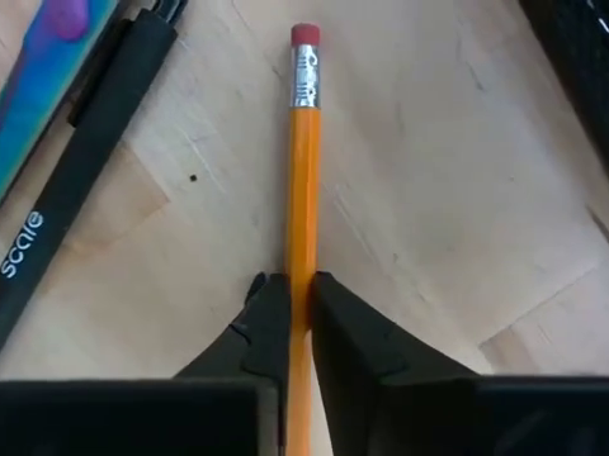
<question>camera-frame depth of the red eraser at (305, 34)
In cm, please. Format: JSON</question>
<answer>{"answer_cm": 9.1}</answer>
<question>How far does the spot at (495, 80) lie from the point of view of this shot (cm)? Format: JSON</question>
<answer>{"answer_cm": 10.0}</answer>
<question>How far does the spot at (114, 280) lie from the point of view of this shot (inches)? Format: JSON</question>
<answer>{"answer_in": 3.9}</answer>
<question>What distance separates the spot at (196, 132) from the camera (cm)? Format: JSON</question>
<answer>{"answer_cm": 9.7}</answer>
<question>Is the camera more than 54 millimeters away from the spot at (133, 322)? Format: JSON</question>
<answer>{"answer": true}</answer>
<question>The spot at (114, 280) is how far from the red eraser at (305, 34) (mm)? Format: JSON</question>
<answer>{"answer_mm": 74}</answer>
